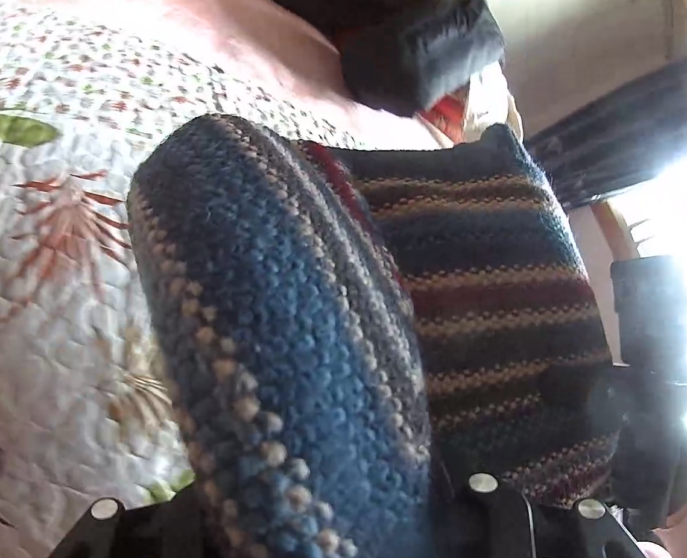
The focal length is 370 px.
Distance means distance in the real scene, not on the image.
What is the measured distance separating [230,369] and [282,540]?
33mm

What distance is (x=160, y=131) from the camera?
0.818ft

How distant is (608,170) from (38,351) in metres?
2.655

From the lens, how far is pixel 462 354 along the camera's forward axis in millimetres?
110

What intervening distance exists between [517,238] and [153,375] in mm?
184

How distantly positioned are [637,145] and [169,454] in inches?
107.22

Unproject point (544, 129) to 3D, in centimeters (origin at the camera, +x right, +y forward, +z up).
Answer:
(145.3, 227.9, 114.4)

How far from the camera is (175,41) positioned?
0.311 meters

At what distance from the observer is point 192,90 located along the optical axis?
29.5cm

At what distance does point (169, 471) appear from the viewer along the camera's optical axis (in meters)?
0.153

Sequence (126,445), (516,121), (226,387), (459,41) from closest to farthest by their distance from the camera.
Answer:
(226,387)
(126,445)
(459,41)
(516,121)

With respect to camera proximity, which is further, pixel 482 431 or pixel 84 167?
pixel 84 167

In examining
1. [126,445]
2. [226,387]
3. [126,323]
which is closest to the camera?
[226,387]

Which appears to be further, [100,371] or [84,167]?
[84,167]

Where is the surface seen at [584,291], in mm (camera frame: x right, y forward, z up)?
(100, 130, -2)

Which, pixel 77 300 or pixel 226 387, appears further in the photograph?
pixel 77 300

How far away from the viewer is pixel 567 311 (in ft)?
0.413

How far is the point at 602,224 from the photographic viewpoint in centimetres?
195.2

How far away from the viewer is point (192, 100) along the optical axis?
289 mm

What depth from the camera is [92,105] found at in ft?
0.685

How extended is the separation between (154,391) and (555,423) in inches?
7.20

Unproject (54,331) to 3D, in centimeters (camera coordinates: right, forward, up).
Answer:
(-14.2, 13.9, -2.0)

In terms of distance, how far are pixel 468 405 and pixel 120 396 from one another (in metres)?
0.159
